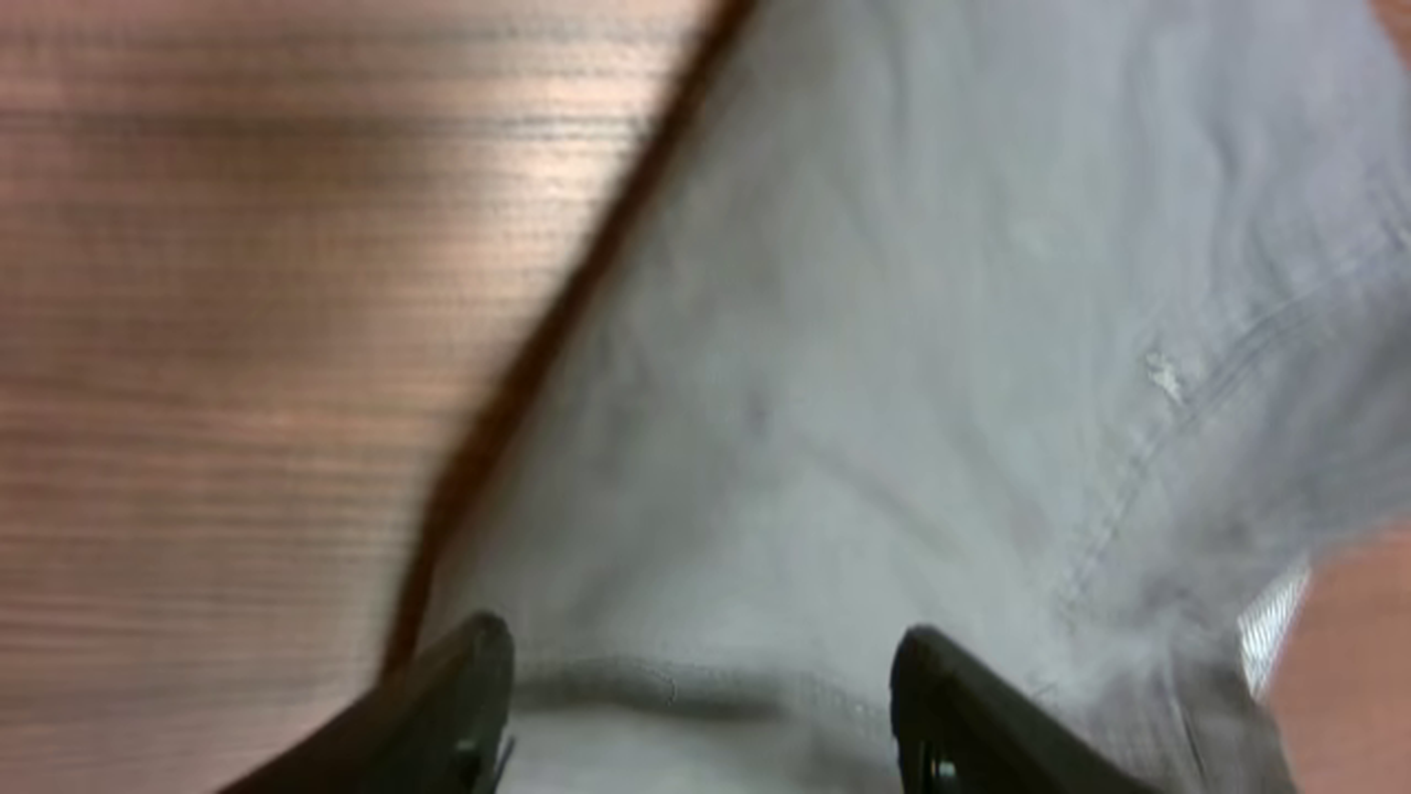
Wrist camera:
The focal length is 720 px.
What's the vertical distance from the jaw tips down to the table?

I'd estimate 0.090 m.

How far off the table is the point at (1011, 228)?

Its height is 0.000 m.

